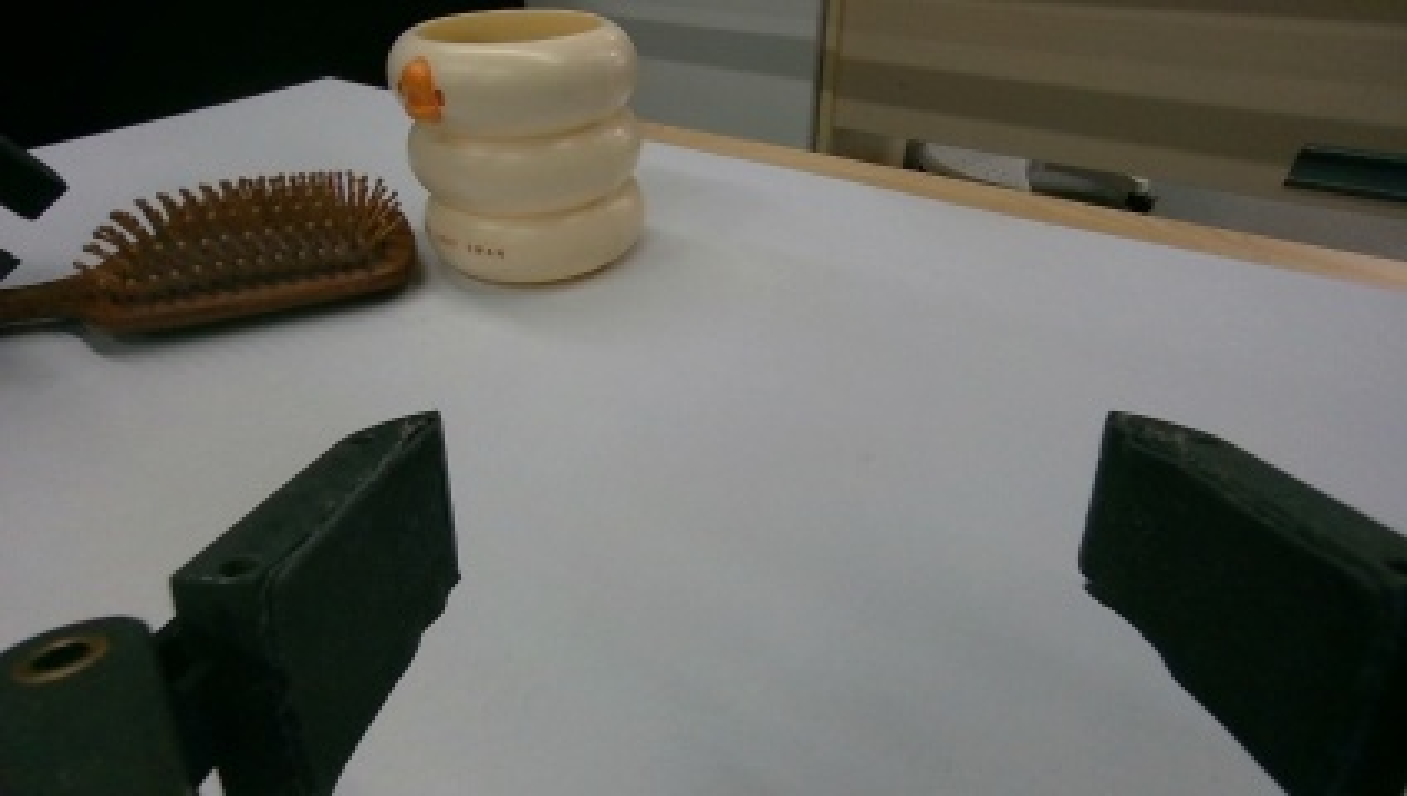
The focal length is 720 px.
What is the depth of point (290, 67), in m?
1.35
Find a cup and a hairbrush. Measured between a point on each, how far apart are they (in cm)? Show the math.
Cup: at (519, 140), depth ≈ 28.3 cm
Hairbrush: at (250, 250), depth ≈ 29.2 cm
Offset in the image plane ≈ 12.0 cm
Depth offset = 29.2 - 28.3 = 0.9 cm
Straight-line distance = √(offset in the image plane² + depth offset²) = √(12.0² + 0.9²) = 12.0 cm
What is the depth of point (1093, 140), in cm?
125.5
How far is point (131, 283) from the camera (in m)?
0.28
